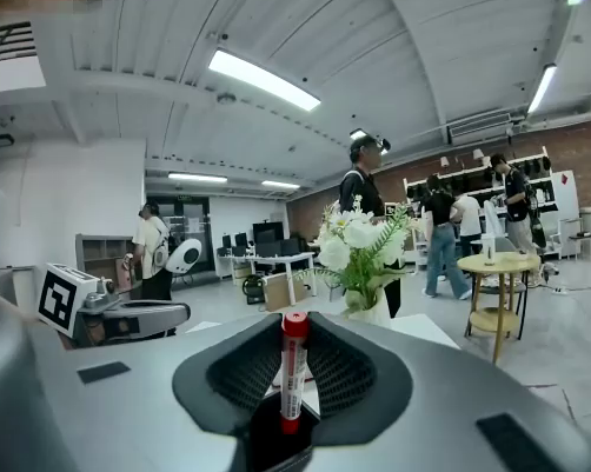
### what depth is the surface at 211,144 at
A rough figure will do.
Looks like 109 inches.

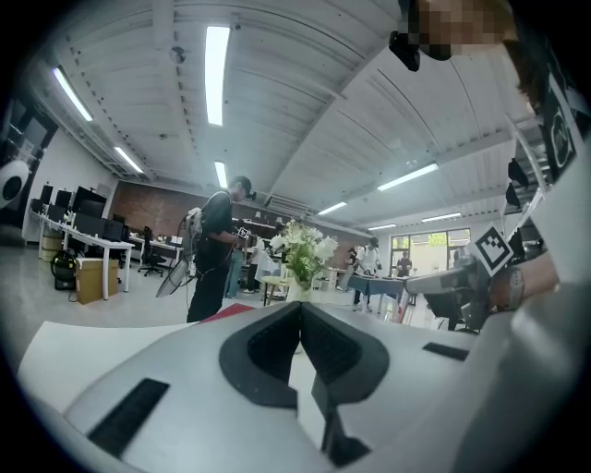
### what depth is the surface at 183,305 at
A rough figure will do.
Looks like 67 inches.

